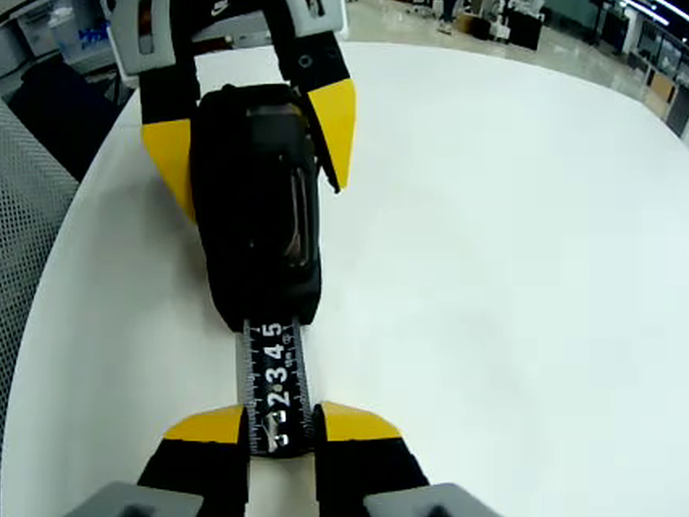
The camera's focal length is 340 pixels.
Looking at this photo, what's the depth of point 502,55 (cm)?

Close to 294.5 centimetres.

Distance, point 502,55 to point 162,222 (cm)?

Looks like 396.7 centimetres.

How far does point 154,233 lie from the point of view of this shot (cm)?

Maybe 17.8 centimetres.

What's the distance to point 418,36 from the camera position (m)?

Approximately 2.932 metres.

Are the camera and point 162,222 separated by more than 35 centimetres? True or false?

False.

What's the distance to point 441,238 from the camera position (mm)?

195 millimetres from the camera.

